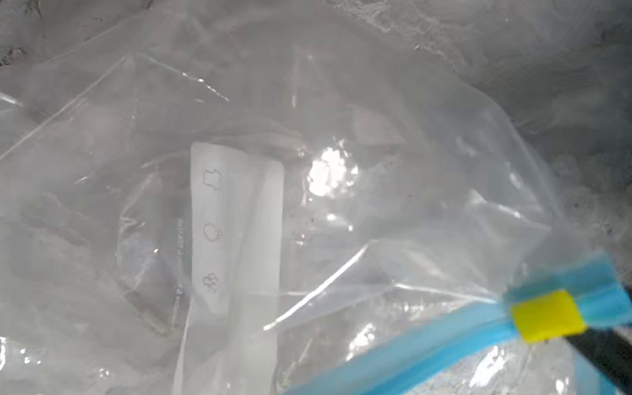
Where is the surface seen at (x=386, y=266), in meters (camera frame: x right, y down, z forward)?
(0.041, 0.041, 0.298)

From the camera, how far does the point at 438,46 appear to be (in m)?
0.311

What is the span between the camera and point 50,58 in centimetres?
30.3

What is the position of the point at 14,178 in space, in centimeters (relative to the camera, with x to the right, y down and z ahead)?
(-21.9, -1.4, 29.5)

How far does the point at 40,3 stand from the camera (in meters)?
0.306

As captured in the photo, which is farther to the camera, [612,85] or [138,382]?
[612,85]

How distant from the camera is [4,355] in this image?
0.932 feet

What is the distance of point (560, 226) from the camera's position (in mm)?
303

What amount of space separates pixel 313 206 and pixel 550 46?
16.1 centimetres

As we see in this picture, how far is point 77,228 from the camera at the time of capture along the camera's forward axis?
0.294 metres

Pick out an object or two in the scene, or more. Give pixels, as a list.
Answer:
- yellow slider [545,318]
- transparent zip-top bag [126,207]

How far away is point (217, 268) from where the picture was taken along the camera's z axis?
0.295 metres

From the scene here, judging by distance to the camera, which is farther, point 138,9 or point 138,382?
point 138,9

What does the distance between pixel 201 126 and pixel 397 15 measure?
5.41 inches

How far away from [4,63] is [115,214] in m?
0.135

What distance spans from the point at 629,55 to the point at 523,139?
0.069 meters

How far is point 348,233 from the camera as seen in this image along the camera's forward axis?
29.9 cm
